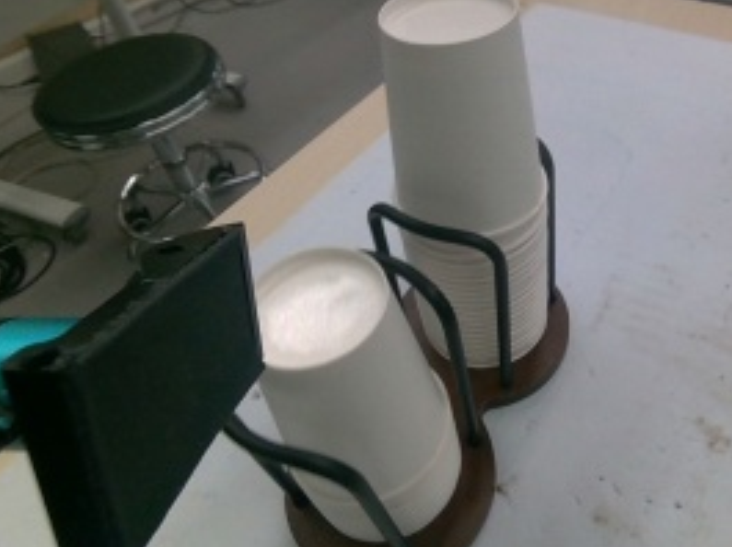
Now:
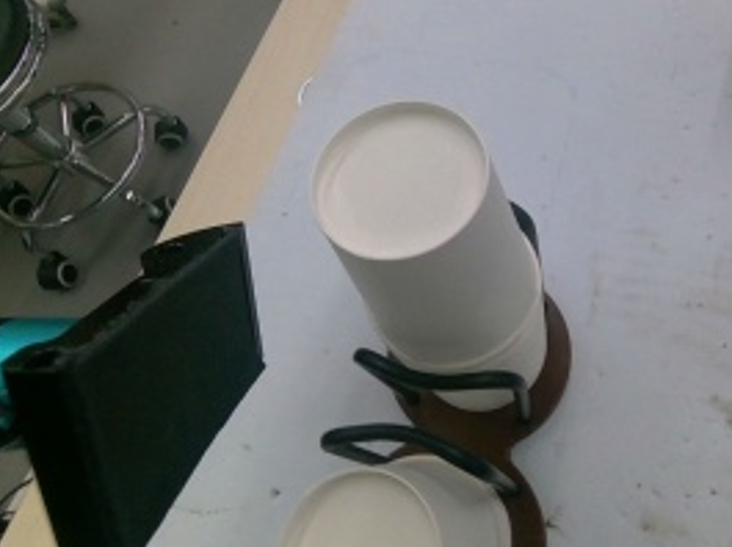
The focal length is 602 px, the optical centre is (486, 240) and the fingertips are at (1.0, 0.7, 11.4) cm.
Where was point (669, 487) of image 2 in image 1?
[632, 489]
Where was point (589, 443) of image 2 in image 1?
[563, 428]
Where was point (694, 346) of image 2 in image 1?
[691, 371]
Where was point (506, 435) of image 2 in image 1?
[483, 393]
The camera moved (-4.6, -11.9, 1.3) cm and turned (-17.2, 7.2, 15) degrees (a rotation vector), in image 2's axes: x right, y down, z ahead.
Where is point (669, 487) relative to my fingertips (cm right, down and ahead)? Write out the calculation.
In image 1: (632, 489)
Lens distortion: small
With the camera's turn undone = (632, 489) rotated by (17.2, -7.2, -15) degrees = (579, 262)
Disparity in y = 262 − 487 = -225 px
Pixels from centre = 262 − 240 = 22 px
Depth = (focal length × move down − pixels from centre × move ahead) ÷ disparity = (602 × (-11.9) − 22 × 1.3) ÷ (-225) = (-7163.8 − 28.6) ÷ (-225) = -7192.4 ÷ (-225) = 32.0 cm
Right of the camera ≈ 9.8 cm
Down from the camera ≈ 13.3 cm
From the fingertips = (right, down, depth) − fingertips = (9.8, 13.3, 32.0) − (1.0, 0.7, 11.4) = (8.8, 12.6, 20.6) cm
Between the fingers? no
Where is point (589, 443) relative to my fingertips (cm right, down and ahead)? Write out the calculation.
In image 1: (563, 428)
Lens distortion: small
With the camera's turn undone = (563, 428) rotated by (17.2, -7.2, -15) degrees = (506, 227)
Disparity in y = 227 − 443 = -216 px
Pixels from centre = 227 − 240 = -13 px
Depth = (focal length × move down − pixels from centre × move ahead) ÷ disparity = (602 × (-11.9) − (-13) × 1.3) ÷ (-216) = (-7163.8 − (-16.9)) ÷ (-216) = -7146.9 ÷ (-216) = 33.1 cm
Right of the camera = (x − centre x) × depth ÷ focal length = (589 − 486) × 33.1 ÷ 602 = 5.7 cm
Down from the camera = (y − centre y) × depth ÷ focal length = (443 − 240) × 33.1 ÷ 602 = 11.2 cm
From the fingertips = (right, down, depth) − fingertips = (5.7, 11.2, 33.1) − (1.0, 0.7, 11.4) = (4.7, 10.5, 21.7) cm
Between the fingers? no
